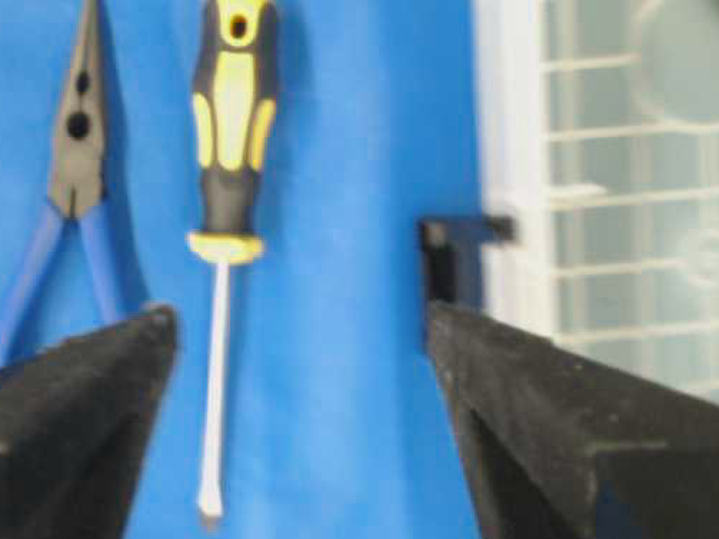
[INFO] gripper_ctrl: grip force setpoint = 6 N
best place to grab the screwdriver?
By the thick handle
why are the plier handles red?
They aren't red, the plier handles are blue.
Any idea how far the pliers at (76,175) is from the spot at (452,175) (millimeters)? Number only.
123
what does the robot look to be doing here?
Probably picking up or sorting items
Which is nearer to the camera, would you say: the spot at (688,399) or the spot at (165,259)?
spot at (688,399)
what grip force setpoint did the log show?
The log shows a grip force setpoint of 6 N.
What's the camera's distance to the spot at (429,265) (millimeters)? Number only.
309
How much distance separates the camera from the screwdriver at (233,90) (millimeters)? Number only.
279
